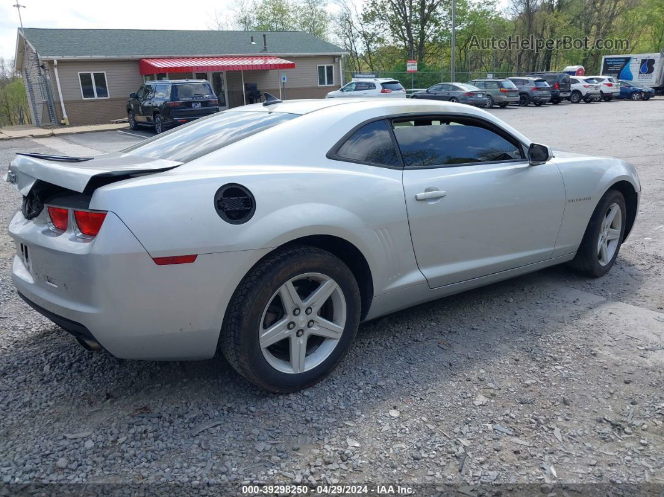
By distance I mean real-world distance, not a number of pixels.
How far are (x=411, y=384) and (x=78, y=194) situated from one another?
1.98 metres

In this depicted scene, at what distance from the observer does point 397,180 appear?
321cm

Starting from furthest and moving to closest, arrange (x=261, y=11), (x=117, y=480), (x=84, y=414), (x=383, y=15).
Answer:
1. (x=261, y=11)
2. (x=383, y=15)
3. (x=84, y=414)
4. (x=117, y=480)

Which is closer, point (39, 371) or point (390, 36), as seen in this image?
point (39, 371)

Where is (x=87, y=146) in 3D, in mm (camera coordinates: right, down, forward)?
(-7733, -3220, 17266)

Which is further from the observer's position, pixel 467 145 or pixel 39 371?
pixel 467 145

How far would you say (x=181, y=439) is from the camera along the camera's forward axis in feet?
8.39

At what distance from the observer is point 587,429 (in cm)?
265

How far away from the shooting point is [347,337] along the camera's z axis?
10.1ft

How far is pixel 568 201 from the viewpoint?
4145mm

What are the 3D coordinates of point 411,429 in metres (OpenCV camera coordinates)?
(0.39, 0.88, 2.65)

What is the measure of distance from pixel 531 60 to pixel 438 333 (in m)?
57.1

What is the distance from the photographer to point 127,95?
27984 mm

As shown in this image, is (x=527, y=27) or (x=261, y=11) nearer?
(x=527, y=27)

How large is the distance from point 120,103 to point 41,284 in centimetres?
2755

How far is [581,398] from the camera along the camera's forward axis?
2.90 m

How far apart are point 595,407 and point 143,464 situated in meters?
2.23

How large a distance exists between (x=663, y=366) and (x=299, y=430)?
2.20 m

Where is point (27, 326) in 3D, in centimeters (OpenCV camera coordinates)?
(-208, 53, 373)

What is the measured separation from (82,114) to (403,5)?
3210 cm

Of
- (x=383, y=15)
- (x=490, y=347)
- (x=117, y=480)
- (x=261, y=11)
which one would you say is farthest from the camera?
(x=261, y=11)

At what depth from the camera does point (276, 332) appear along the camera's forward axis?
2787 mm

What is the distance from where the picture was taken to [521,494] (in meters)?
2.24
